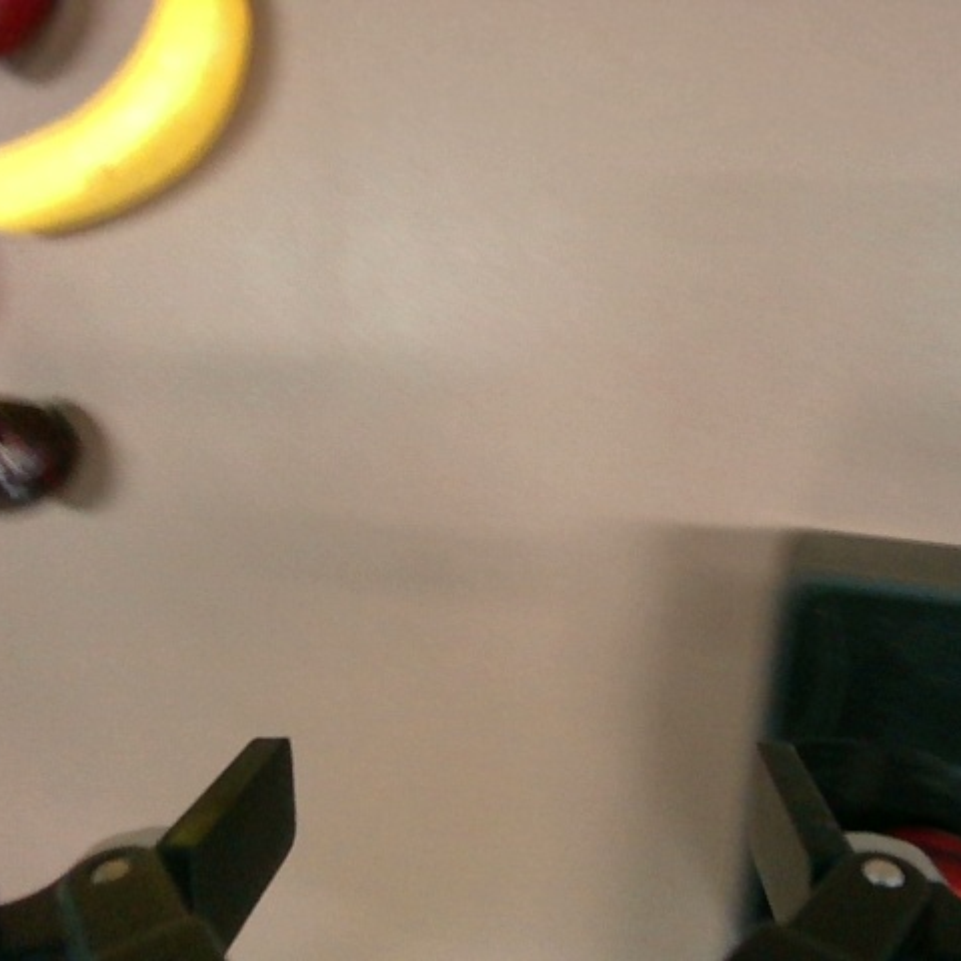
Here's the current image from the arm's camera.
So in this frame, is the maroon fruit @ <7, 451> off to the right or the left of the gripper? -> left
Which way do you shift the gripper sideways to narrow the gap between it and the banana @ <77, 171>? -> left
